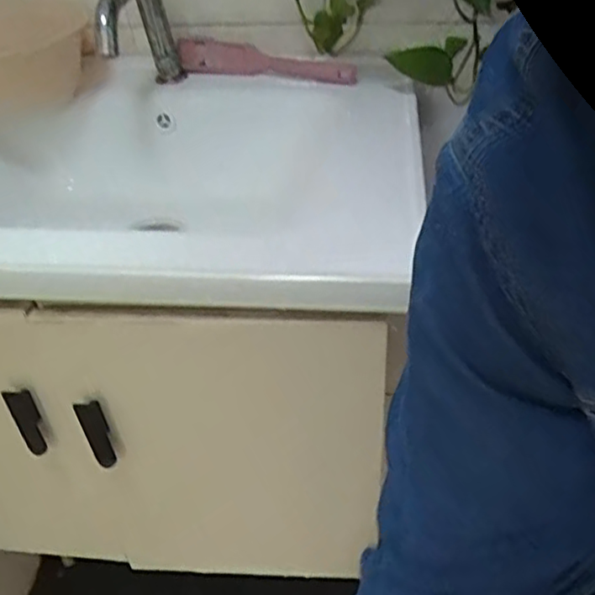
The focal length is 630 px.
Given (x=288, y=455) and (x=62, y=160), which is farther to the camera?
(x=62, y=160)

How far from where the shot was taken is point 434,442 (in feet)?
0.955

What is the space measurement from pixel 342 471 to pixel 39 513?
0.354m

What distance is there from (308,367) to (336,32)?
39.7cm

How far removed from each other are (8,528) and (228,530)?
0.870ft

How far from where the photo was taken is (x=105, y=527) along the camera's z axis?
0.725m

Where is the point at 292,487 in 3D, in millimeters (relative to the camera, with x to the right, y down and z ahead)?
(-5, 220, 734)

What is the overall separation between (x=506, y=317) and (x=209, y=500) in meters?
0.538

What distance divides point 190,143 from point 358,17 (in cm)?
24.7

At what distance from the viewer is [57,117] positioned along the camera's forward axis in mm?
791

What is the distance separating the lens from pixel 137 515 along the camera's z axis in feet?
2.313

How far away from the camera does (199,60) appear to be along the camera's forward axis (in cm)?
76.6

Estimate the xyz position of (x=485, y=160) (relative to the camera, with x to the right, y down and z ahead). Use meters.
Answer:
(0.071, -0.052, 0.239)

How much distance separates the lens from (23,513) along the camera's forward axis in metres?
0.730

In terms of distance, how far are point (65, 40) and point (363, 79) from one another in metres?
0.333

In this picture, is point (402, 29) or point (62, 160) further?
point (62, 160)

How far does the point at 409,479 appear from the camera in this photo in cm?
31.6

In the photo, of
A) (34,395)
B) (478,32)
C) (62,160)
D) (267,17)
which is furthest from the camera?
(62,160)

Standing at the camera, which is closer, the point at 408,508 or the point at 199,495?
the point at 408,508

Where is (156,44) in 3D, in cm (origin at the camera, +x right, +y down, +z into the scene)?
(-16.0, -28.7, 72.0)

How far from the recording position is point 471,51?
27.50 inches

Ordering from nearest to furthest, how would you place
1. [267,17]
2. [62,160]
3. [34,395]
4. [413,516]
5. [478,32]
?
[413,516]
[34,395]
[478,32]
[267,17]
[62,160]

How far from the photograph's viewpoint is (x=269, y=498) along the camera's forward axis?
723 mm
